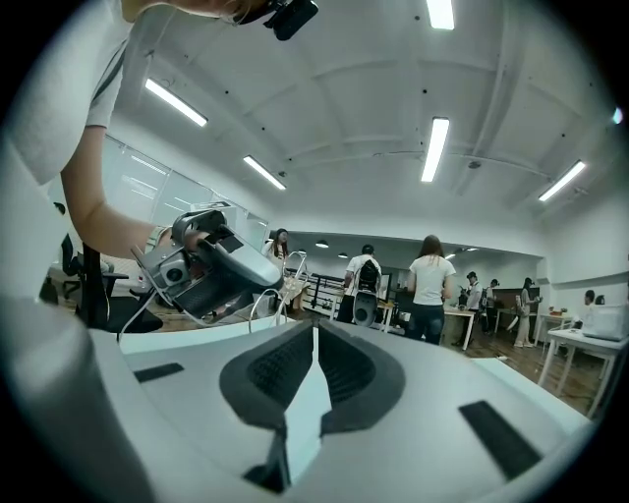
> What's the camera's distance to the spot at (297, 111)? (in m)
2.288 m
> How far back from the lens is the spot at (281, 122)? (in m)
2.565 m
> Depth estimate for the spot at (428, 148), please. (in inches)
56.1 in
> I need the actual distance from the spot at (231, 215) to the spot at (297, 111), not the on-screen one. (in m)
3.369 m
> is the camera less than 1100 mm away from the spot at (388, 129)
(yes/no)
no
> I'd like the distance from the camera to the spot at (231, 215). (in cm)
20.3 cm
